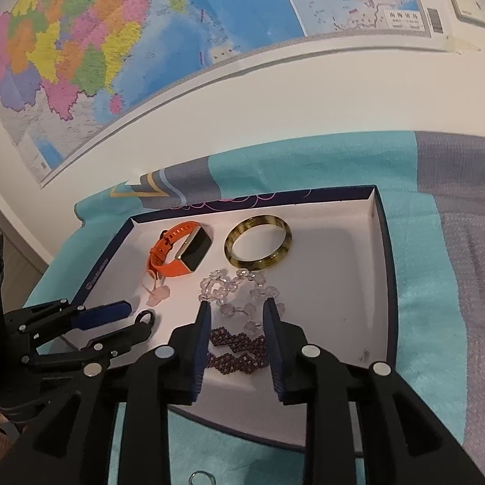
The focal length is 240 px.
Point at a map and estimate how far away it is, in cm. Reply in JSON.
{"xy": [84, 75], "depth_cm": 24.0}
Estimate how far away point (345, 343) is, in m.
0.13
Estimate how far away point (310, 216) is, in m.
0.21
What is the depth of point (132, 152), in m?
0.34
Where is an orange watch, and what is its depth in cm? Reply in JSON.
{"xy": [194, 249], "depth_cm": 22.0}
